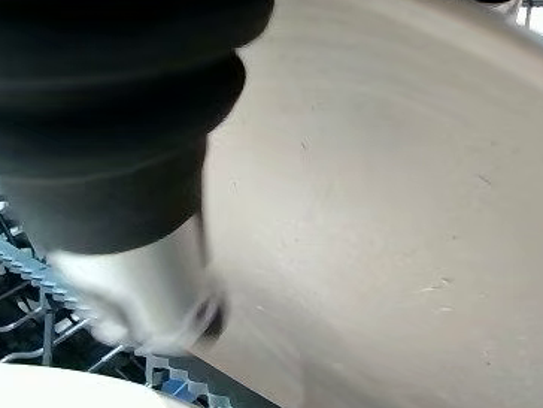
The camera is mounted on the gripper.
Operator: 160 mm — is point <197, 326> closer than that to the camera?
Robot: Yes
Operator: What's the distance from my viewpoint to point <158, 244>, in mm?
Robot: About 90 mm from the camera.
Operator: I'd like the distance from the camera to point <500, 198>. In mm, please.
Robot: Somewhere near 56 mm.
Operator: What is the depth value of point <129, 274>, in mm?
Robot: Around 90 mm.
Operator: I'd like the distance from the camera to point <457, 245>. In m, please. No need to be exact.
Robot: About 0.06 m.
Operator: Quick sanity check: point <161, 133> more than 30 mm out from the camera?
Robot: Yes
